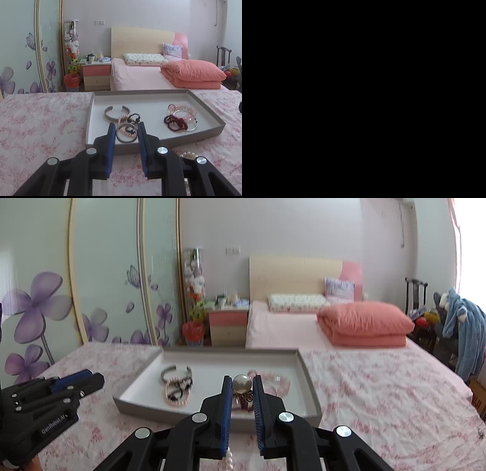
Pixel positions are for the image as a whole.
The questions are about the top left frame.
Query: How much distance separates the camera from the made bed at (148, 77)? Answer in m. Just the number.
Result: 1.46
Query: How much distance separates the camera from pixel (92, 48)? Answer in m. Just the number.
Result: 2.12
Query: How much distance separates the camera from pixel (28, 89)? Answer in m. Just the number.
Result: 1.10
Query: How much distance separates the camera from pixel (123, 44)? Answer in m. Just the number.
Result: 2.09
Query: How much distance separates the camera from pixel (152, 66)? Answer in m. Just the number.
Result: 1.85
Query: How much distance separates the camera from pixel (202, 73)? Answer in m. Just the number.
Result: 1.16
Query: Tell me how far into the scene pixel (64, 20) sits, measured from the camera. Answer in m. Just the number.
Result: 1.80
